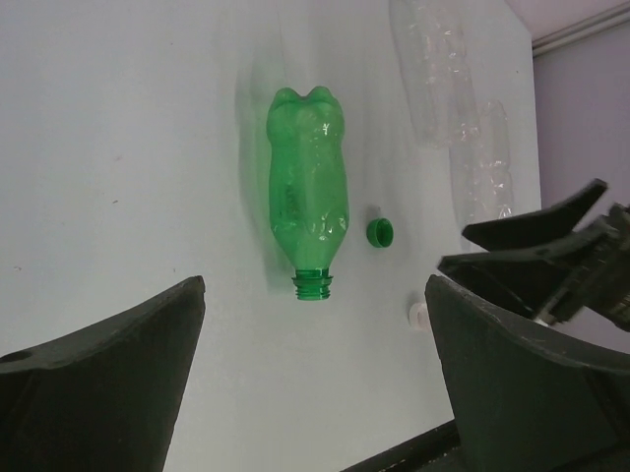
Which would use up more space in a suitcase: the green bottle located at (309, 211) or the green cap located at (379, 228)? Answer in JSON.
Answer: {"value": "the green bottle"}
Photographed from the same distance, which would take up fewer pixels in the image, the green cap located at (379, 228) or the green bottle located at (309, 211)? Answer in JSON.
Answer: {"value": "the green cap"}
